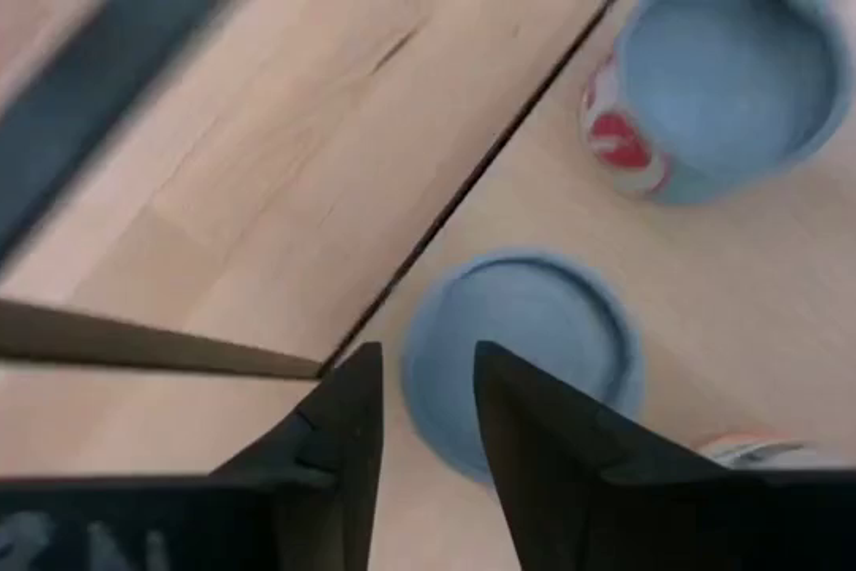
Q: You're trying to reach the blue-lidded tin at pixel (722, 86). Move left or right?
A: Right.
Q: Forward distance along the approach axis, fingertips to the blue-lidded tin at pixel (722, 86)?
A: 0.063 m.
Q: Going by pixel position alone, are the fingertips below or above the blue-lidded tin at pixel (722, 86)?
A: Below.
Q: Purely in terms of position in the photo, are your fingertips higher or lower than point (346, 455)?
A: Higher.
